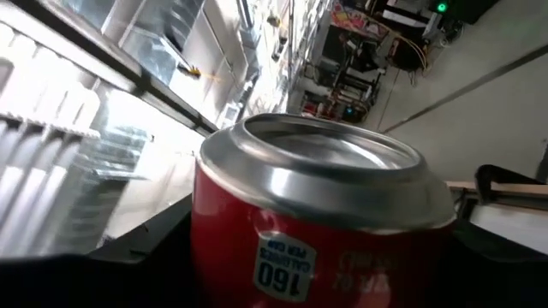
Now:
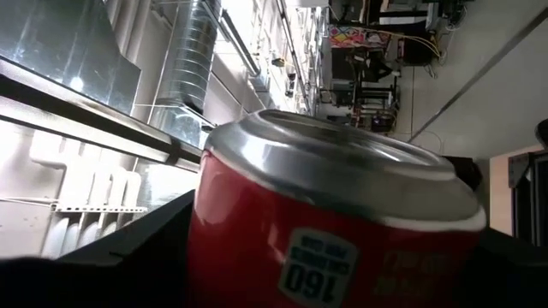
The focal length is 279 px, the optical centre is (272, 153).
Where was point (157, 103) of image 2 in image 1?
[135, 24]
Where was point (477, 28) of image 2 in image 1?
[465, 52]
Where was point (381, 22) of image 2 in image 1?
[384, 15]
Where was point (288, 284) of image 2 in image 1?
moved
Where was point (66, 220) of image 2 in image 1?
[3, 123]
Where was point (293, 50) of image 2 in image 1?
[292, 13]
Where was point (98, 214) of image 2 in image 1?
[43, 127]
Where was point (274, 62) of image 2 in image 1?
[269, 20]
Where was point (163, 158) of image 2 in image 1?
[128, 87]
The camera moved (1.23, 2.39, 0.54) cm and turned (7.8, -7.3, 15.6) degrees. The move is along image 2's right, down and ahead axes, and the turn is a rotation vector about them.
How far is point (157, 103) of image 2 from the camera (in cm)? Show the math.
Match in image 1: (135, 24)
Lens distortion: small
Corrected for the turn = (135, 24) rotated by (-7.8, 7.3, -15.6) degrees = (160, 105)
Disparity in x = 160 - 157 = 3 px, too small to triangulate
Estimated depth ~ 242.8 cm
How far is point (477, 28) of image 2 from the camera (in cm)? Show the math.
Match in image 1: (465, 52)
Lens distortion: small
Corrected for the turn = (465, 52) rotated by (-7.8, 7.3, -15.6) degrees = (478, 31)
Disparity in y = 31 - 28 = 3 px, too small to triangulate
Estimated depth ~ 271.8 cm
